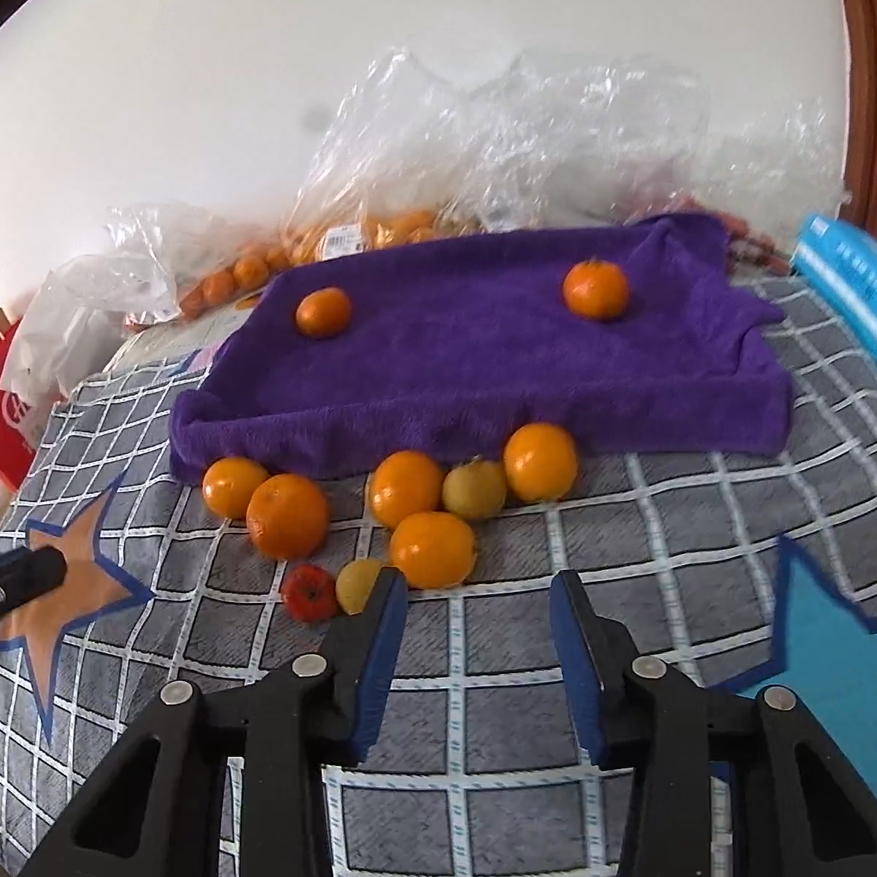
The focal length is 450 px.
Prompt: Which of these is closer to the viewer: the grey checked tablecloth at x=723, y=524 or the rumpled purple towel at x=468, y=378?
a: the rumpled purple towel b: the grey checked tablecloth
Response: b: the grey checked tablecloth

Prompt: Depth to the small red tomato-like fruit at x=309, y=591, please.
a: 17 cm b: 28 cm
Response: a: 17 cm

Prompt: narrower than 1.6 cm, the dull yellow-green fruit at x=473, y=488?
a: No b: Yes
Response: a: No

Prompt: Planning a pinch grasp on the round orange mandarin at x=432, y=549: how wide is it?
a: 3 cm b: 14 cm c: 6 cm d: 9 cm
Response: a: 3 cm

